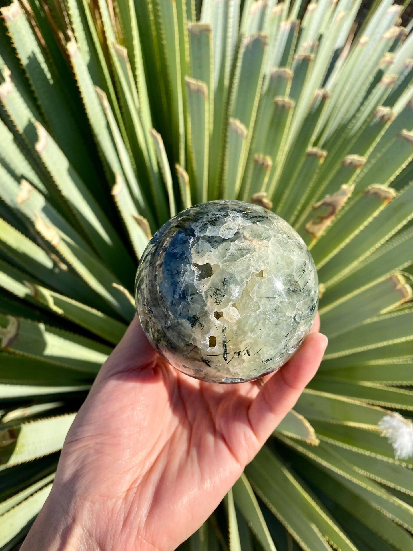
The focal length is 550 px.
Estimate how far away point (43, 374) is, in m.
0.343
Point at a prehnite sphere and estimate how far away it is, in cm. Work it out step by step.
Pixel: (225, 291)
Edge pixels: (136, 275), (315, 309)
Apparent size = √((315 − 136)² + (309 − 275)²) = 182 px
True size ≈ 8.2 cm
Distance from the camera = focal length × true size ÷ apparent size = 550 × 8.2 ÷ 182 = 24.8 cm
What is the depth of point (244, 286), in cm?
24.2
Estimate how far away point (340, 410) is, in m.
0.309
